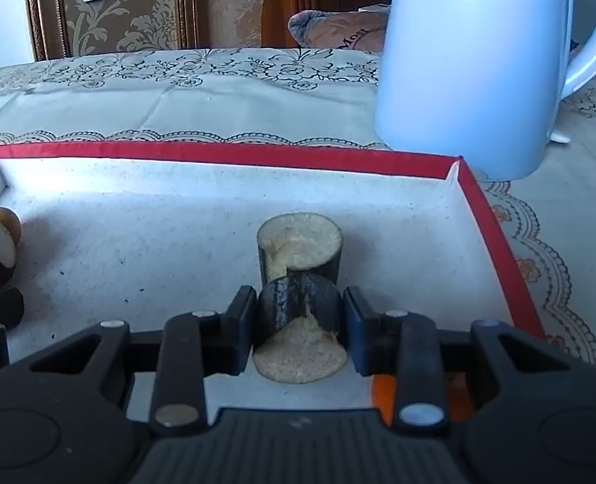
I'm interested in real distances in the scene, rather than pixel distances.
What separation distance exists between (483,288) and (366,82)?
0.30 metres

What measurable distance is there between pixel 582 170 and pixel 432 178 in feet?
0.58

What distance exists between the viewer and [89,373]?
67 millimetres

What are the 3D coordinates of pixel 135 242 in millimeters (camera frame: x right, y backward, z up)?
(-88, -216, -2)

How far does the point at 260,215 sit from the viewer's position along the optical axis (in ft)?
0.76

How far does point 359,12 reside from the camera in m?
1.05

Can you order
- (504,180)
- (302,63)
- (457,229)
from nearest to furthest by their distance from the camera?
(457,229)
(504,180)
(302,63)

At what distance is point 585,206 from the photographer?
0.25 m

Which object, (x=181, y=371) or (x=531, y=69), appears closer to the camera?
(x=181, y=371)

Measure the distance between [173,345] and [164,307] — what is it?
11.0 cm

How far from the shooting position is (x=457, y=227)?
21.9 centimetres

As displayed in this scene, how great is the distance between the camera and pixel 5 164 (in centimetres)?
23.7

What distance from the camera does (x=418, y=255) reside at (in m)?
0.21

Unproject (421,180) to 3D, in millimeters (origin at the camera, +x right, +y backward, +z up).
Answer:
(71, -231, 35)

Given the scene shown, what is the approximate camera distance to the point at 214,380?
158 mm

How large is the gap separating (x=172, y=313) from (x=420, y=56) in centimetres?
22.9

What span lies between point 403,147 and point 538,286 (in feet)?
0.50

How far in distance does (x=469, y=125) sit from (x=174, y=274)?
215 millimetres

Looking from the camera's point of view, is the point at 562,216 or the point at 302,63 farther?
the point at 302,63

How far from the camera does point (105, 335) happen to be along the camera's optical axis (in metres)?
0.08

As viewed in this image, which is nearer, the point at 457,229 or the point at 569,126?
the point at 457,229

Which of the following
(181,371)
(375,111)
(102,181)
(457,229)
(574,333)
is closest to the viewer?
(181,371)

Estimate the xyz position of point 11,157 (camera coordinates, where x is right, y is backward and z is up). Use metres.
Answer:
(-0.197, -0.233, 0.052)
